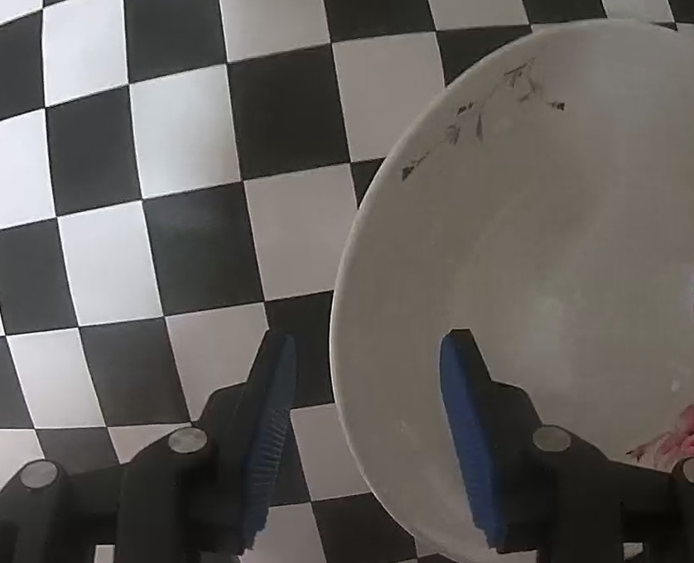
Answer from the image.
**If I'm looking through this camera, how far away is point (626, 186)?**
190 millimetres.

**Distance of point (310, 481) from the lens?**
206 millimetres.

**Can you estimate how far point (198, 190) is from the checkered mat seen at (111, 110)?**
49 millimetres.

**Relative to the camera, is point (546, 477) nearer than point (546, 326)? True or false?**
True.

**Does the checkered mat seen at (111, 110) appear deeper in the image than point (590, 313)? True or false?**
False.

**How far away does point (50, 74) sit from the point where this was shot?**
171 millimetres.

